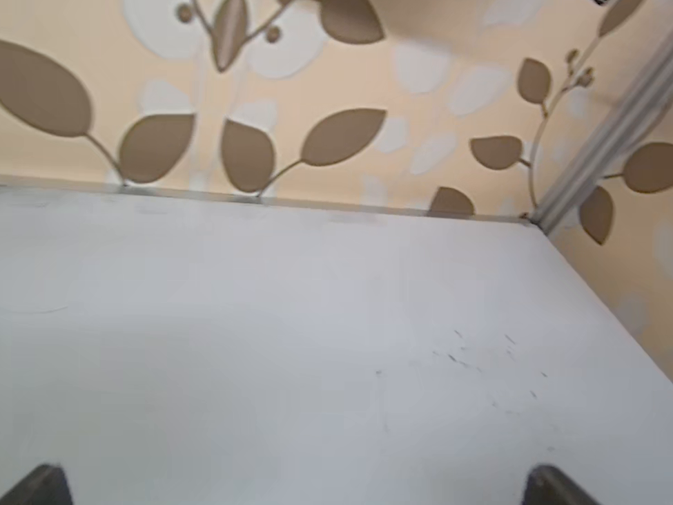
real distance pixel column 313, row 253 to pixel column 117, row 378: 24.8 centimetres.
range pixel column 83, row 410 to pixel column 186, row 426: 7.2 centimetres.
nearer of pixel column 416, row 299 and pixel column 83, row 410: Pixel column 83, row 410.
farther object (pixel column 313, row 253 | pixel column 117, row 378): Pixel column 313, row 253.
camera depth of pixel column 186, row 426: 33.9 centimetres.
